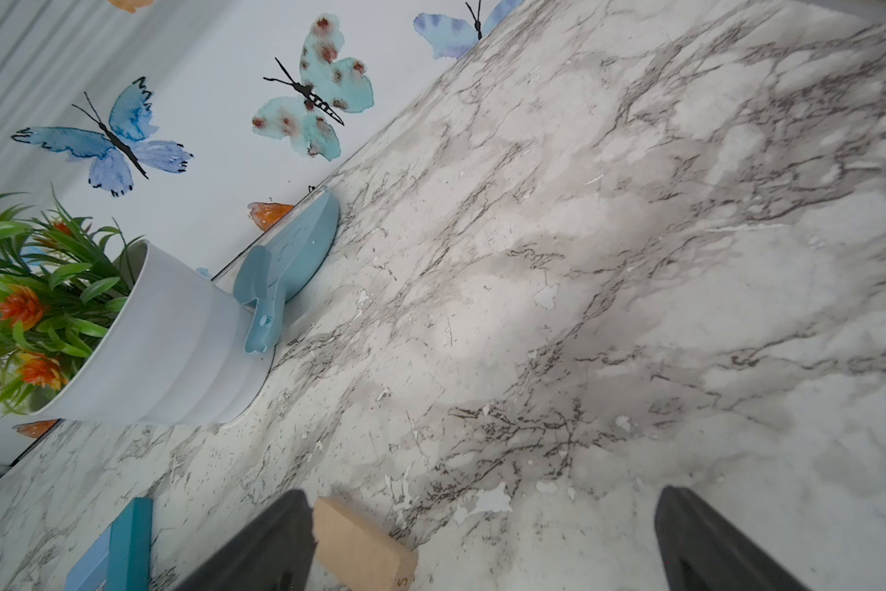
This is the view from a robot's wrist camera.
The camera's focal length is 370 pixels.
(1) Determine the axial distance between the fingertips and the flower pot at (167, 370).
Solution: Approximately 15 cm.
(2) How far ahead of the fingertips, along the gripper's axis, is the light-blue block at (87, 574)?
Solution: Approximately 12 cm.
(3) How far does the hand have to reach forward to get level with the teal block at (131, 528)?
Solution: Approximately 14 cm.
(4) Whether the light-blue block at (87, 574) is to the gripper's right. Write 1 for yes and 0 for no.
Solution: 0
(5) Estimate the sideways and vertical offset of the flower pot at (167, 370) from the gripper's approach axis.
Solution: Left 22 cm, down 7 cm.
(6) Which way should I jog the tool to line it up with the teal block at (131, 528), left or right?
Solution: Left.
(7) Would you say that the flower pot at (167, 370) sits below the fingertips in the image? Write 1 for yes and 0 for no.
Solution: 0.
